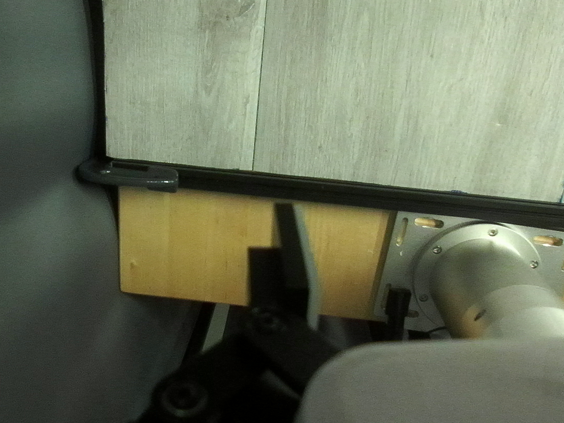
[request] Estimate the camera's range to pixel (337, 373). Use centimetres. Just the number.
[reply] 7.8
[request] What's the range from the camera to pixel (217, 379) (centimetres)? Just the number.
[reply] 9.8
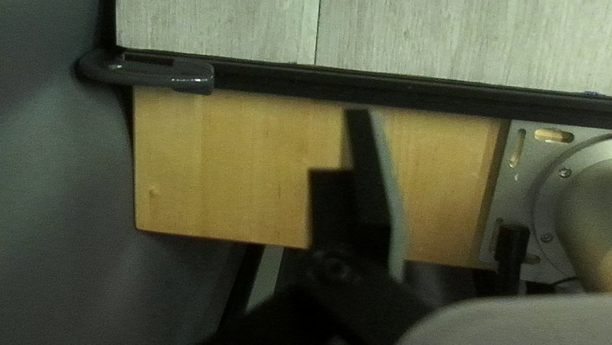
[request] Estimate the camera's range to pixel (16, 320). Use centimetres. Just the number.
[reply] 43.4
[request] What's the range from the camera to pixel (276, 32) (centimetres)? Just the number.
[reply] 53.4
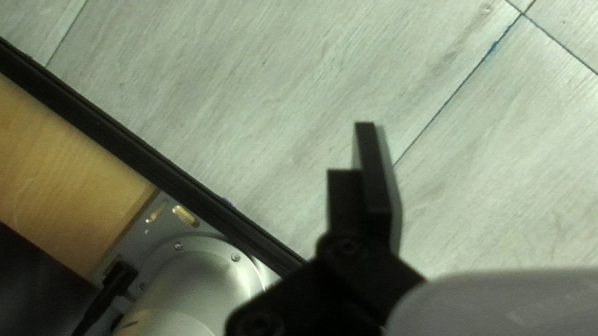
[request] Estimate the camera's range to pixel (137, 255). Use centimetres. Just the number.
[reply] 54.6
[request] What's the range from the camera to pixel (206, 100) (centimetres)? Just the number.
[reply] 50.2
